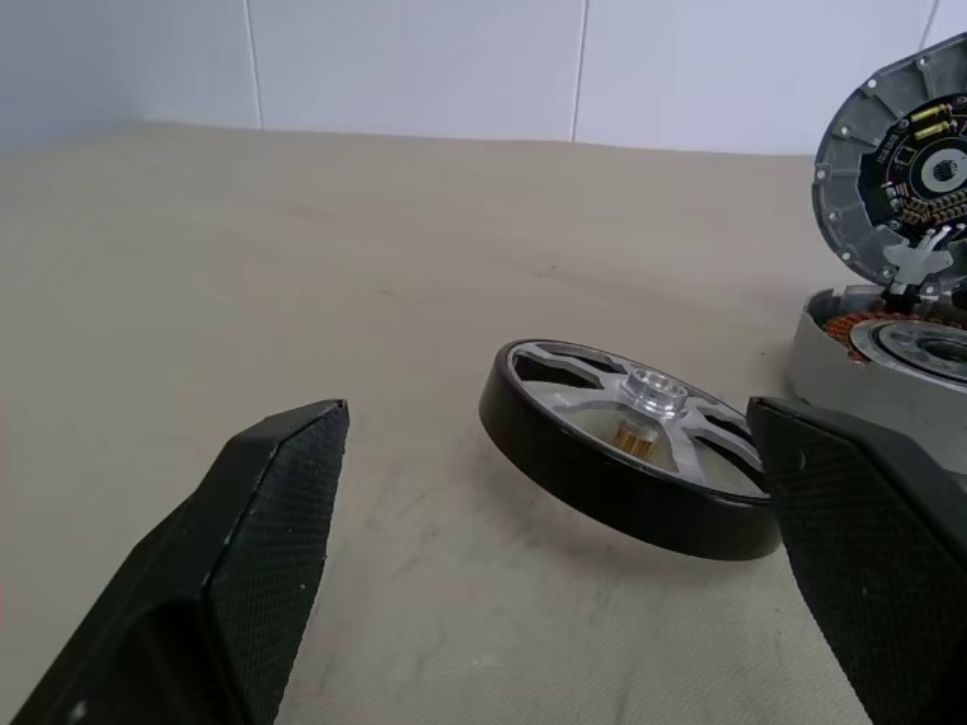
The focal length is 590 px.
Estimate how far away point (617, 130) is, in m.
0.650
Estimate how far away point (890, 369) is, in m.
0.168
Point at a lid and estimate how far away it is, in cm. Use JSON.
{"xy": [892, 159], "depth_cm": 21.6}
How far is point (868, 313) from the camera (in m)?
0.221
